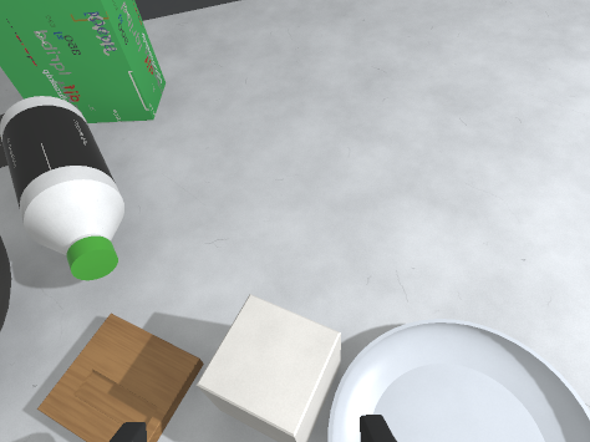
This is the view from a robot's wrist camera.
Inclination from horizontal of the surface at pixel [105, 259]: 90°
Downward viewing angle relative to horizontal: 53°
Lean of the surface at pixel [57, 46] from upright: 0°
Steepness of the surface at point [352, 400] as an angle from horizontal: 30°
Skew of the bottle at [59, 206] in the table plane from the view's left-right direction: 59°
